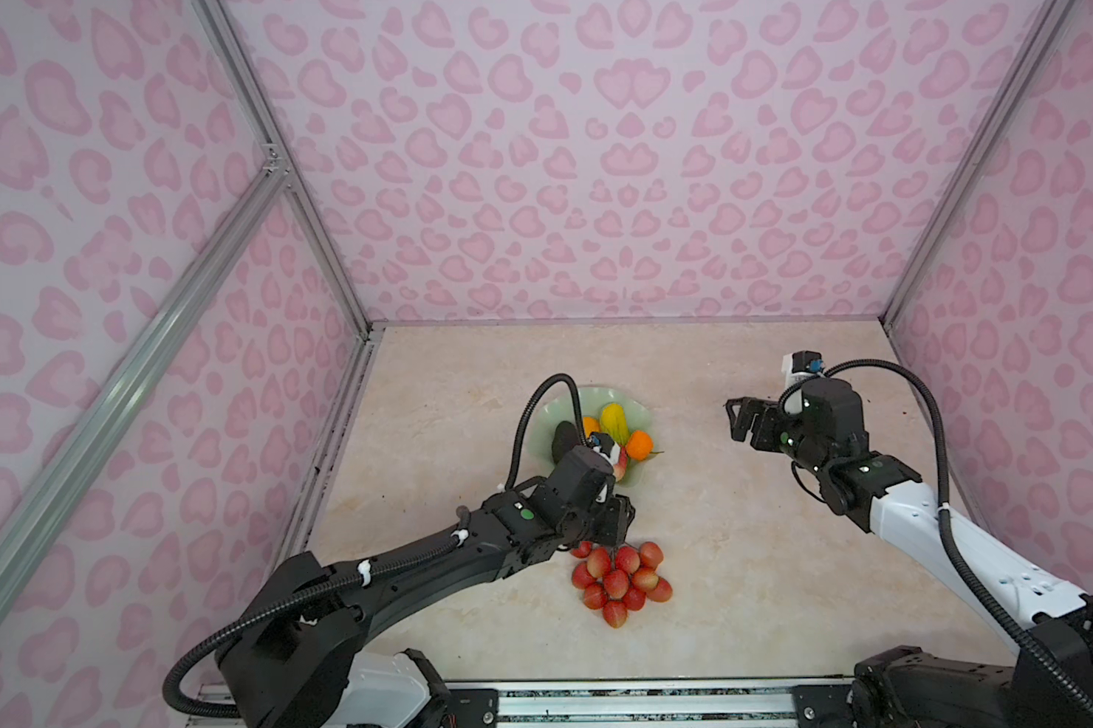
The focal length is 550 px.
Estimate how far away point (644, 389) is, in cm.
111.9
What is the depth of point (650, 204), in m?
1.051
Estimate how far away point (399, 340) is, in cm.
120.9
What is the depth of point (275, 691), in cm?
41.5
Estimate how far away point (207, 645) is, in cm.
38.7
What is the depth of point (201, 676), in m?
0.778
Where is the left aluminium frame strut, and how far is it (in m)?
(269, 176), 0.909 m
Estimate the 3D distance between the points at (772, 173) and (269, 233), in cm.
89.1
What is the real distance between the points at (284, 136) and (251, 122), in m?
0.056
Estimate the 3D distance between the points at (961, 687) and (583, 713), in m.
0.467
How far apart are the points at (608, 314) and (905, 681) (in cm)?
85.7
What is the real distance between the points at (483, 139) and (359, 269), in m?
0.408
